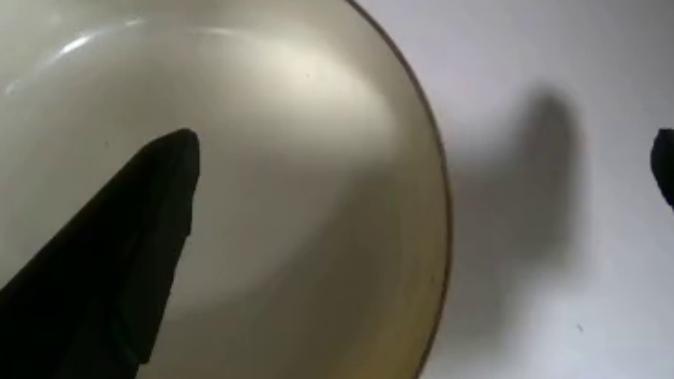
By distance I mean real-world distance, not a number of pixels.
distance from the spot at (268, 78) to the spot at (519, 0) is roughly 7.9 centimeters
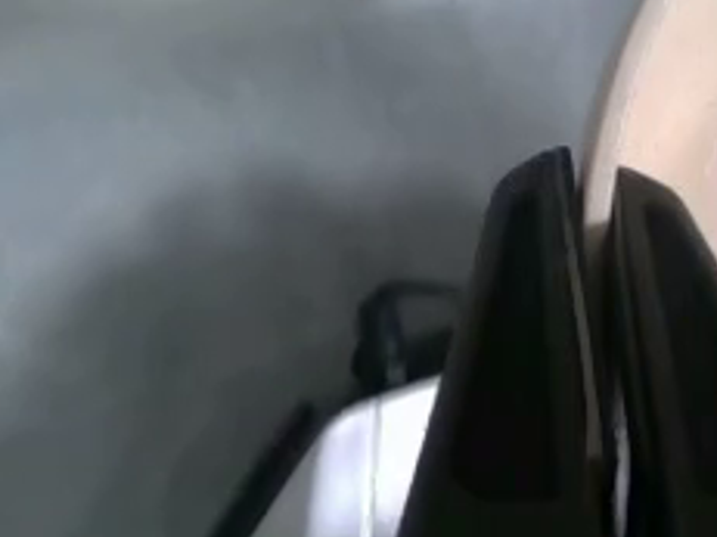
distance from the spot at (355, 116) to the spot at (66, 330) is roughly 23.8 centimeters
